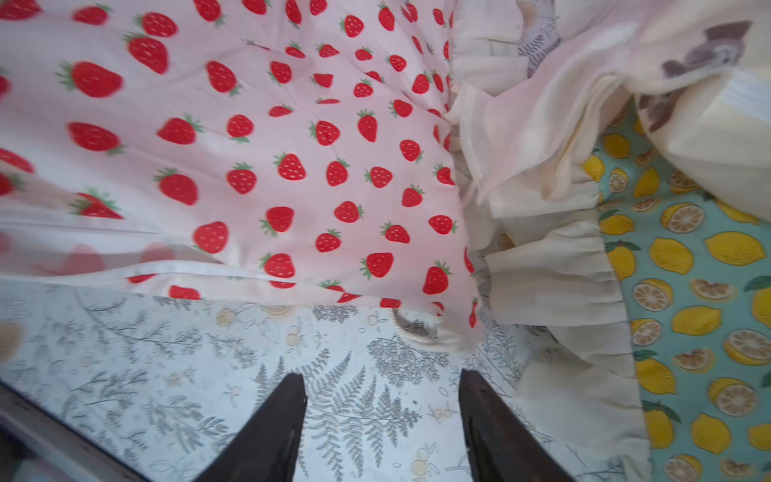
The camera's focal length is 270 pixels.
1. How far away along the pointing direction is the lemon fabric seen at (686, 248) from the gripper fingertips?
about 9.8 cm
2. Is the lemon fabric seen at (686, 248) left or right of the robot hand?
right
